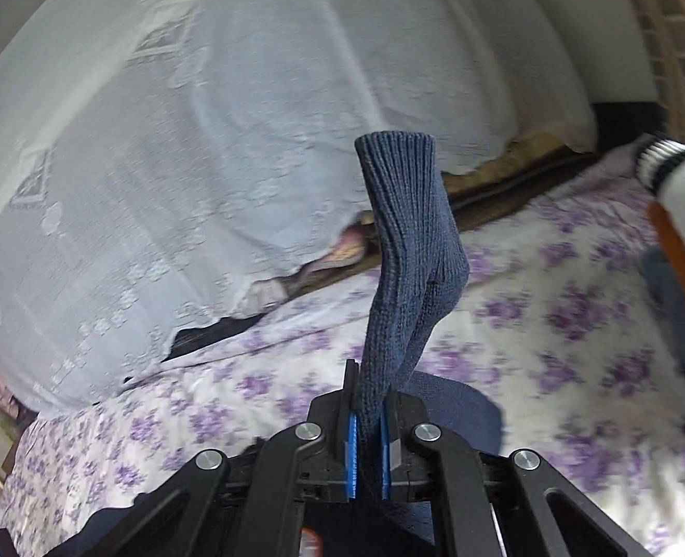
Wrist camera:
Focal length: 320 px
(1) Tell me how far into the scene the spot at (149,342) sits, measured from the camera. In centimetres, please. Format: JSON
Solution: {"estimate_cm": 61.3}
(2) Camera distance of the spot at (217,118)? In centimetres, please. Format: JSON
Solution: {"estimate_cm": 46.1}
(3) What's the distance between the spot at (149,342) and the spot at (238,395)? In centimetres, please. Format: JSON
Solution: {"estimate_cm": 38.2}
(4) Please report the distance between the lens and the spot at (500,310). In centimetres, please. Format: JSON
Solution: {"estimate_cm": 29.0}
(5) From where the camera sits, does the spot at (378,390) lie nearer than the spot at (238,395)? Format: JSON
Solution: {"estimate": true}
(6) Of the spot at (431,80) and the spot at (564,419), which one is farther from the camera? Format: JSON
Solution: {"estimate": "spot at (431,80)"}
